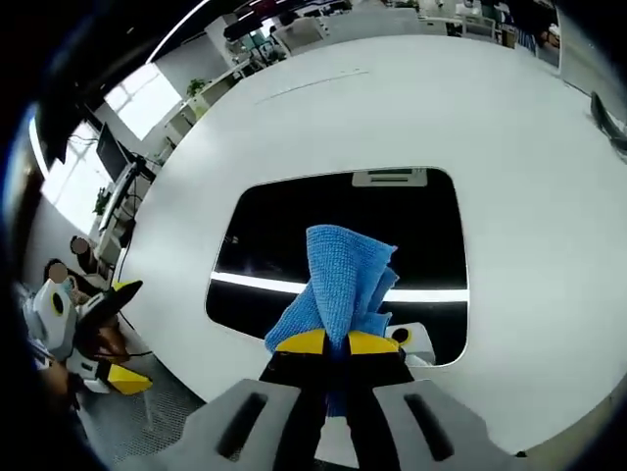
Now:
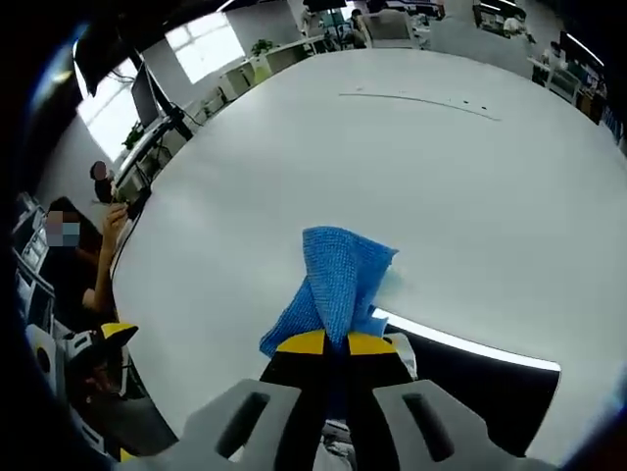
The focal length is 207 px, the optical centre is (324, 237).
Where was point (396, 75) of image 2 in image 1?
[296, 73]
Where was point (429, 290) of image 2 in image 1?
[305, 163]
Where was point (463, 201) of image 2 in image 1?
[327, 120]
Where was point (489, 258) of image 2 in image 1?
[346, 135]
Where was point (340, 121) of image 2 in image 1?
[255, 117]
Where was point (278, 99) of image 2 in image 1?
[216, 121]
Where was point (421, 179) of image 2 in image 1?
[301, 122]
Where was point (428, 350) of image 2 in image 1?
[308, 185]
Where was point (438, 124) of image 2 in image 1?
[318, 91]
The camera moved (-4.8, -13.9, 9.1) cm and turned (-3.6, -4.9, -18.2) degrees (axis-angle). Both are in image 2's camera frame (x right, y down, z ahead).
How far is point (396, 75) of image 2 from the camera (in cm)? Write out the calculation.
Same point in image 1: (296, 73)
Lens distortion: too large to triangulate
Estimated depth ≈ 35.2 cm
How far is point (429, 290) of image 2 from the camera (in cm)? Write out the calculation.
Same point in image 1: (305, 163)
Lens distortion: too large to triangulate
Estimated depth ≈ 13.3 cm
